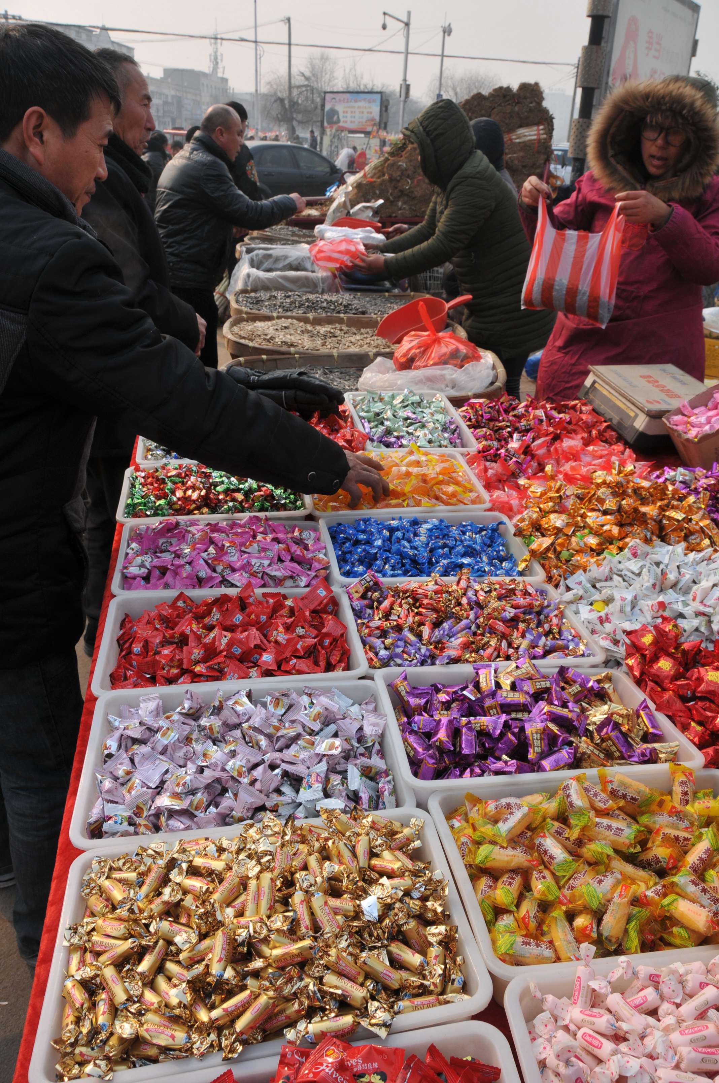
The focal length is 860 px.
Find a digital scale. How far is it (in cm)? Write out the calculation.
Position in the image: (639, 399)
Edges: (579, 393), (705, 390)
Size in the image = √((705 − 579)² + (393 − 390)²) = 126 px
Actual size ≈ 29.3 cm
Depth = focal length × actual size ÷ size in the image = 860 × 29.3 ÷ 126 = 200.0 cm
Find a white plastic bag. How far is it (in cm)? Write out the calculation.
Position in the image: (429, 378)
Edges: (360, 378), (496, 378)
Size in the image = 496 − 360 = 136 px
Actual size ≈ 39.1 cm
Depth = focal length × actual size ÷ size in the image = 860 × 39.1 ÷ 136 = 247.2 cm
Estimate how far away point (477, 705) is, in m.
1.272
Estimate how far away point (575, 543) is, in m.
1.619
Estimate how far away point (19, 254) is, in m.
1.095
